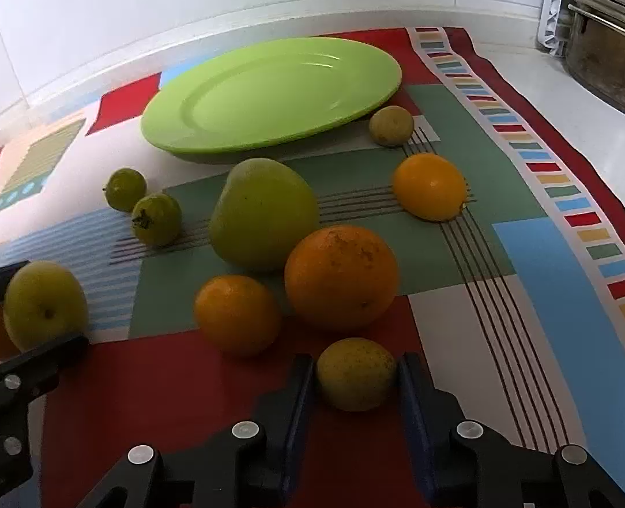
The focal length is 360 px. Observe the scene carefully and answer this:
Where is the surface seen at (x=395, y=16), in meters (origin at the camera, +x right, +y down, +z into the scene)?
(0.086, -0.277, 0.337)

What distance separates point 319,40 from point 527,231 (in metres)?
0.289

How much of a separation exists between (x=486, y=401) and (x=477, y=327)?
3.2cm

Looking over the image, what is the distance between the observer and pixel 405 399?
0.318ft

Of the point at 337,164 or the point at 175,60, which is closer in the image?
the point at 337,164

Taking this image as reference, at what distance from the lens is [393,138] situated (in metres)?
0.208

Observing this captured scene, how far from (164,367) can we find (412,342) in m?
0.107

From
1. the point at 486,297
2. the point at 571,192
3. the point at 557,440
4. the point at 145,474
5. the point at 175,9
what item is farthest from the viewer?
the point at 175,9

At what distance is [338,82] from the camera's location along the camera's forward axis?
10.82 inches

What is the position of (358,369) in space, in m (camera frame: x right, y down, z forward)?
(0.014, 0.037, 0.108)

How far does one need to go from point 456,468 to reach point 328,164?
182mm

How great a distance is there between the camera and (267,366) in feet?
0.447

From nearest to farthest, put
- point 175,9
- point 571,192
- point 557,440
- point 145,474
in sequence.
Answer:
point 145,474, point 557,440, point 571,192, point 175,9

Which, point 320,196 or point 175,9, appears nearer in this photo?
point 320,196

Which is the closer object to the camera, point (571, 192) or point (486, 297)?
point (486, 297)

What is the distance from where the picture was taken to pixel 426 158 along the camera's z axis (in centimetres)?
16.3

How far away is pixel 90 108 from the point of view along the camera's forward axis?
13.76 inches

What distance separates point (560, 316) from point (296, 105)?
0.230 metres

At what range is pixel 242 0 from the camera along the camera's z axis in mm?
324

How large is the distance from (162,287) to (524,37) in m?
0.499

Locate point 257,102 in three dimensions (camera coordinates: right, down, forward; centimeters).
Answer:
(-4.8, -12.4, 27.3)

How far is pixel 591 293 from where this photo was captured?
13.2 cm

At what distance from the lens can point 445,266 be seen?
0.155 metres
